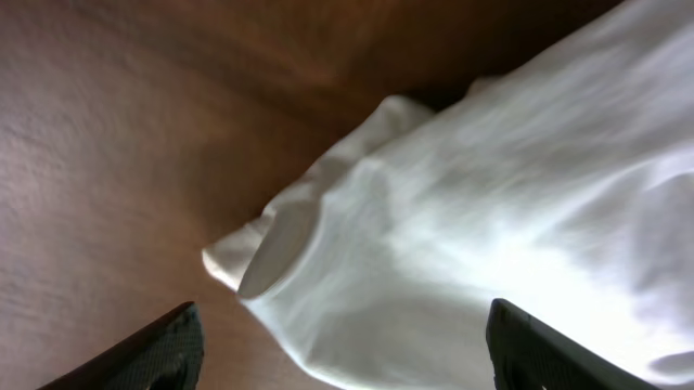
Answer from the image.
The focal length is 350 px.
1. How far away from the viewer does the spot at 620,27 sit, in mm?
116 millimetres
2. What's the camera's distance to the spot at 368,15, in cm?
11.8 centimetres
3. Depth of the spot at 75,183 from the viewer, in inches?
5.5 inches
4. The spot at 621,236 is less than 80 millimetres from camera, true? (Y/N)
N
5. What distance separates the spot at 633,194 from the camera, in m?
0.139 metres
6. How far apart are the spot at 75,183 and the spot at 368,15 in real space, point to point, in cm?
13.0 centimetres
